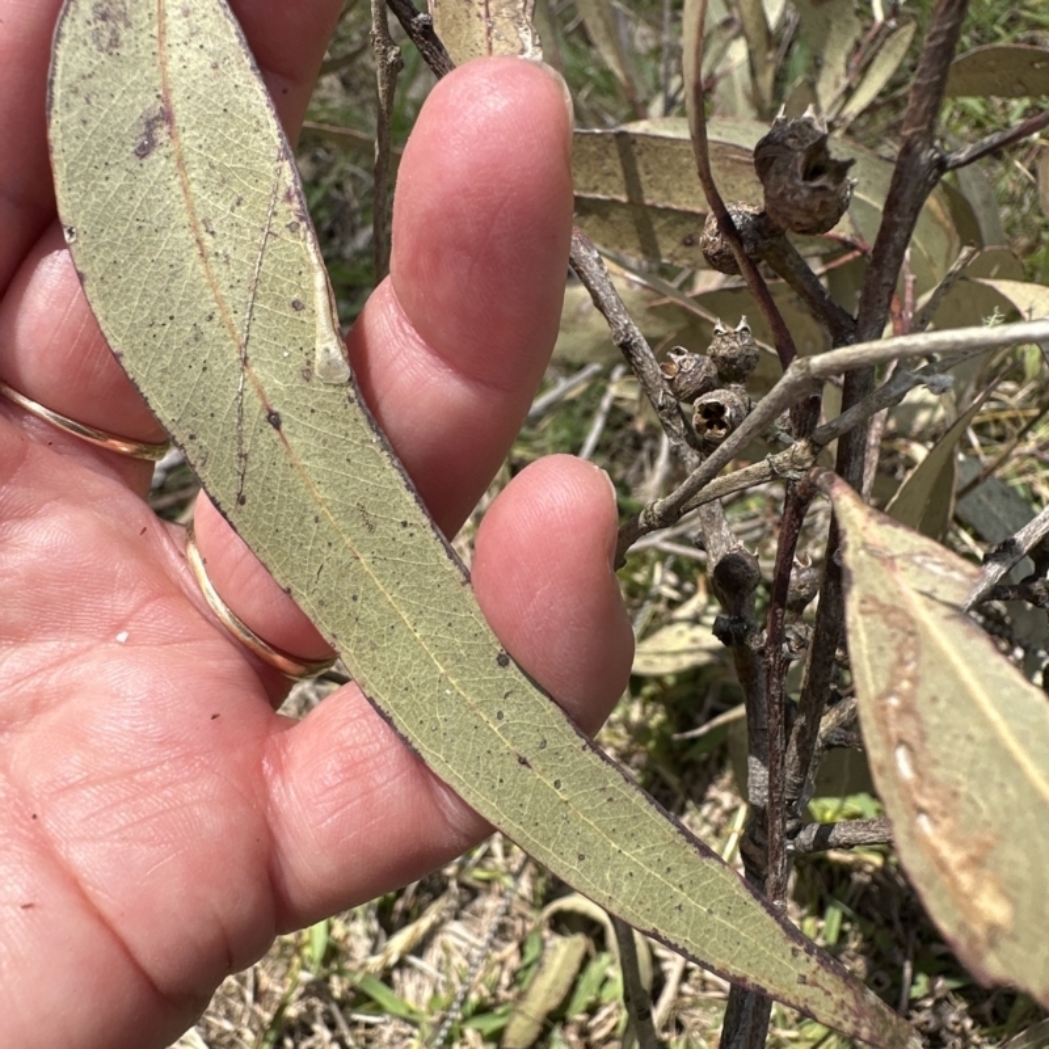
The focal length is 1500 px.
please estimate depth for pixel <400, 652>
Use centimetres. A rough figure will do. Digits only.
18
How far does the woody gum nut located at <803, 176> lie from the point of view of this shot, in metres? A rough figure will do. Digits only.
0.15
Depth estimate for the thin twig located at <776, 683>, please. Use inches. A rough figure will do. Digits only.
7
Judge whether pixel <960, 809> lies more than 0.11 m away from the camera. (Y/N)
Y
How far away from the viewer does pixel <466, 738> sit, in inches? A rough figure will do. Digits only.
7
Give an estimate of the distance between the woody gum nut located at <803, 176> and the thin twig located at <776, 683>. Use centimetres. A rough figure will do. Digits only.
6
